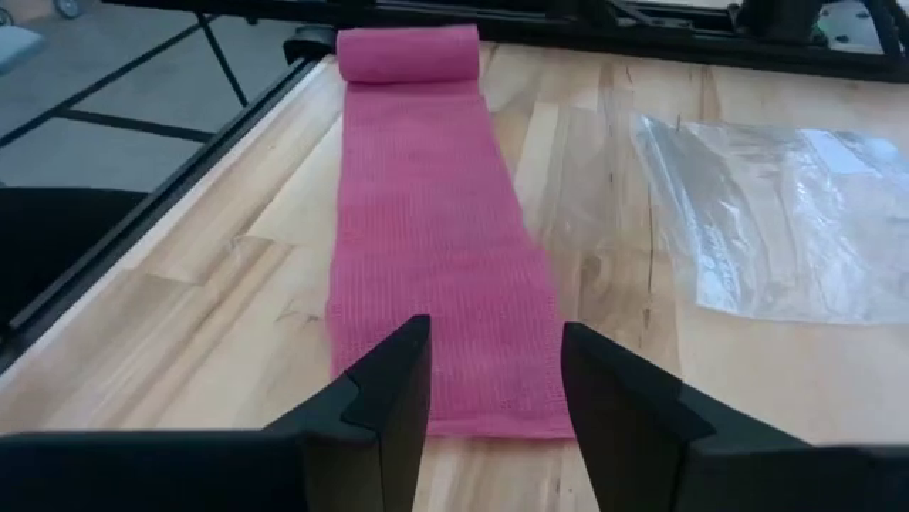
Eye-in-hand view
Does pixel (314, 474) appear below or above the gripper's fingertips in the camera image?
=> Pixel (314, 474) appears below the gripper's fingertips in the camera image.
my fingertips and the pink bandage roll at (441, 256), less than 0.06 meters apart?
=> No
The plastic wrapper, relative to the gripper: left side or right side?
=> My answer: right.
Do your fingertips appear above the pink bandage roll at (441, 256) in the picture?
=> No.
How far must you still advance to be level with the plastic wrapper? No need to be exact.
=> About 0.16 meters along the axis.
